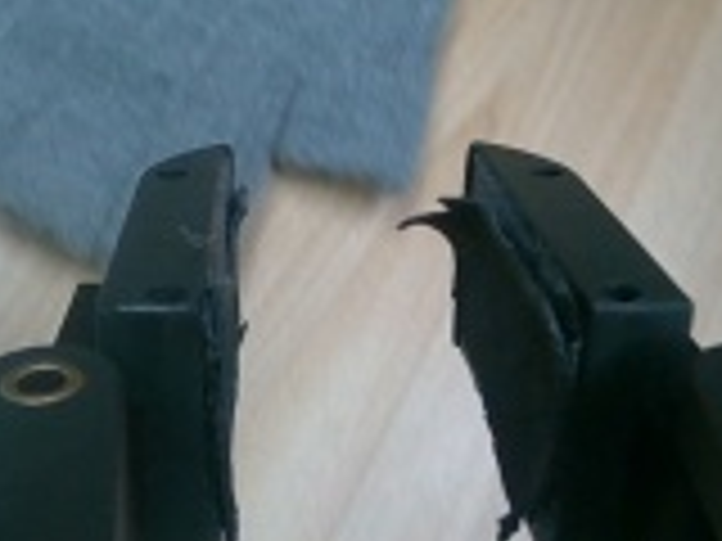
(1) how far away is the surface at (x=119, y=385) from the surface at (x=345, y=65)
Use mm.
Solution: 146 mm
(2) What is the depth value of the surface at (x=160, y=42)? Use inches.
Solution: 7.8 in
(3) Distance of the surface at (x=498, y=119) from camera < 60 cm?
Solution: Yes
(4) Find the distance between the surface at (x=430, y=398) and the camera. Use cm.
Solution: 19.9 cm
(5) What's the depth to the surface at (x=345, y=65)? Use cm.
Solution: 21.1 cm
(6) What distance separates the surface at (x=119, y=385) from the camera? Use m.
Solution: 0.075 m
